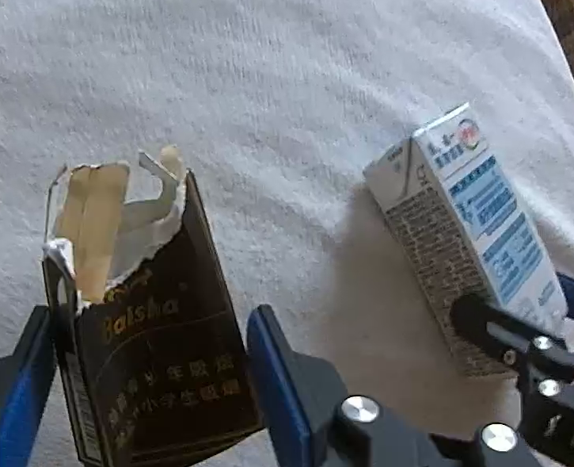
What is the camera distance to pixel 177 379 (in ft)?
0.393

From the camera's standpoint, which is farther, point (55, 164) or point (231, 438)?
point (55, 164)

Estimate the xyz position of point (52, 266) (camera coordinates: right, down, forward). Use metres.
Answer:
(-0.052, 0.008, 0.099)

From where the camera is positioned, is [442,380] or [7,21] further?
[442,380]

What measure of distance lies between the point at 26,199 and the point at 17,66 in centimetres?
5.8

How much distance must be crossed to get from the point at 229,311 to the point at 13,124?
11.0 centimetres

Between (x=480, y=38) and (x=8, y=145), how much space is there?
0.971 ft

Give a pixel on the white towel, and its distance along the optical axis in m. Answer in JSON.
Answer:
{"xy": [79, 31], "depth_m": 0.177}

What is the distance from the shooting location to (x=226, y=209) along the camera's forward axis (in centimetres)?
18.4

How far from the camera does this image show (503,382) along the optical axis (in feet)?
0.733

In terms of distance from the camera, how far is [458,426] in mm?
205

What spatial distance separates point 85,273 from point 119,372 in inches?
1.03

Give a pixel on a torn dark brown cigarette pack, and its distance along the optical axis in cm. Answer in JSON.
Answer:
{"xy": [154, 356], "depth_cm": 11.7}

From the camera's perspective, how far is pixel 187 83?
0.630ft

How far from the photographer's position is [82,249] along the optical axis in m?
0.108

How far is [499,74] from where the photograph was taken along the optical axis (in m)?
0.294

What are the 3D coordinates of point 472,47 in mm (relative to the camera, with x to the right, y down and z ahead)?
(129, -115, 289)

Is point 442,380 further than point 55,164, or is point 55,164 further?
point 442,380

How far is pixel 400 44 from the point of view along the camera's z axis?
0.256 meters
